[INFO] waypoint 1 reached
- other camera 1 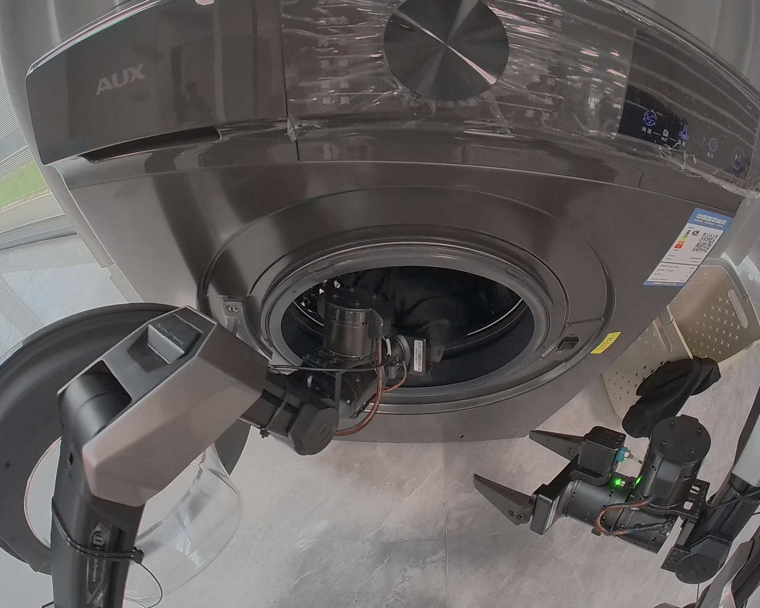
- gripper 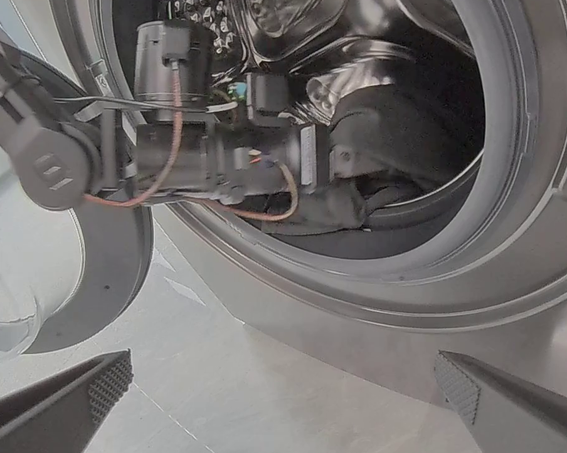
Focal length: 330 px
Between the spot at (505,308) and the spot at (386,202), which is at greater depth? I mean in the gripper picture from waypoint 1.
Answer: the spot at (386,202)
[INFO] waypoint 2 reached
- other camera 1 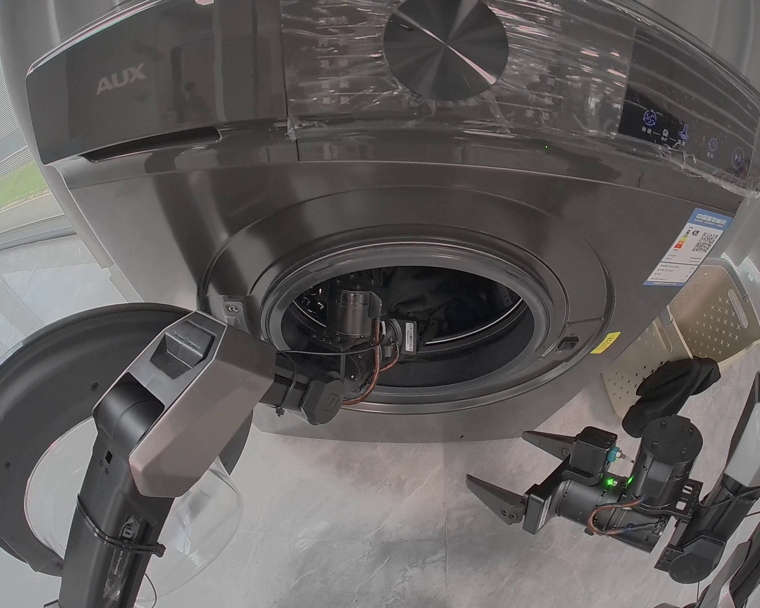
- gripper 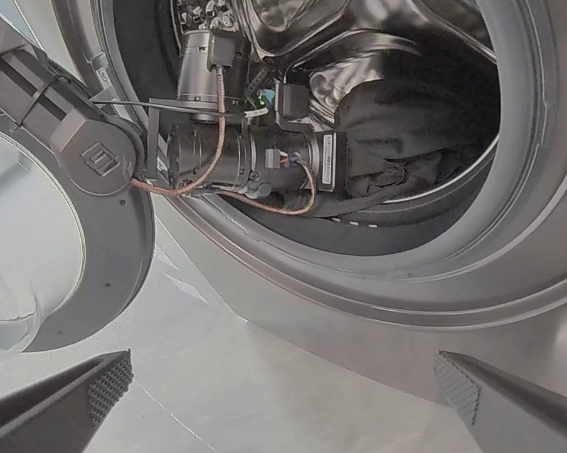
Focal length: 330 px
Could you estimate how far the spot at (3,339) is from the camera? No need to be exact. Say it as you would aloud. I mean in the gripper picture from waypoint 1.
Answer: two hundred seventy-nine millimetres
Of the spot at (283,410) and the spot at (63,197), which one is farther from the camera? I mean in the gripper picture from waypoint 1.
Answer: the spot at (283,410)
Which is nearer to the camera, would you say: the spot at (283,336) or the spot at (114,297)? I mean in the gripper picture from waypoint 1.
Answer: the spot at (114,297)
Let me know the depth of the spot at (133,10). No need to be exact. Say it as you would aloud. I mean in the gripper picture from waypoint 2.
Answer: two hundred thirteen millimetres
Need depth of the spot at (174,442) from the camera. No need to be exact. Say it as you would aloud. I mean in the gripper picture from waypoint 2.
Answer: five hundred twenty-one millimetres
